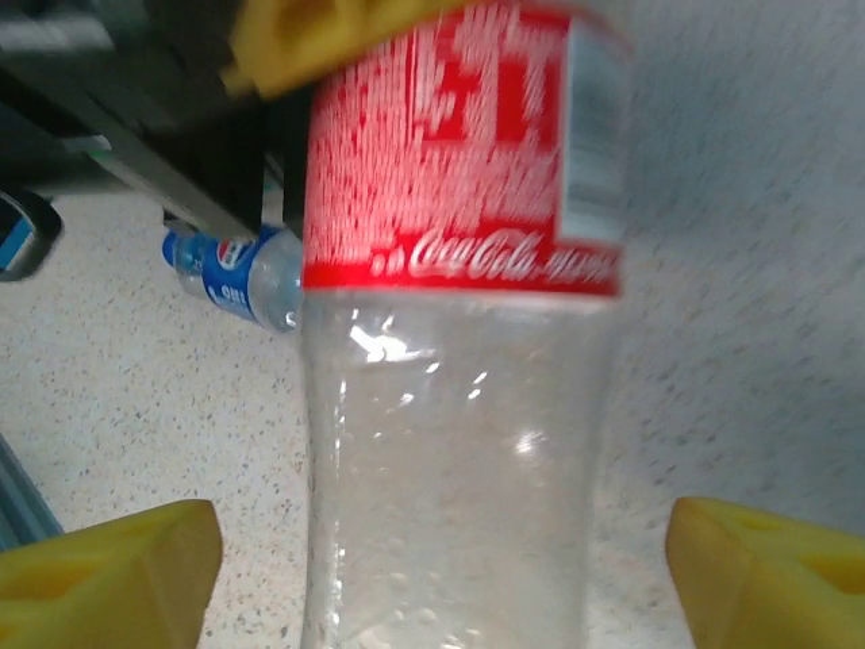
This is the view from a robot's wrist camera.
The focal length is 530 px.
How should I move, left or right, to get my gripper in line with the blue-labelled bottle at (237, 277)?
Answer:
left
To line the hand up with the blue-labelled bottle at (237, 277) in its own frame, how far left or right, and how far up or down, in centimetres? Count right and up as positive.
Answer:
[-10.4, -2.4]
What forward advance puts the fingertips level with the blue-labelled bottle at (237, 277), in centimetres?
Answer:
18.7
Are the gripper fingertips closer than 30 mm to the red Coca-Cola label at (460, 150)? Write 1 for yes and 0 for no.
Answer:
0
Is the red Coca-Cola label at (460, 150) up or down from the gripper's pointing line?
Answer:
up
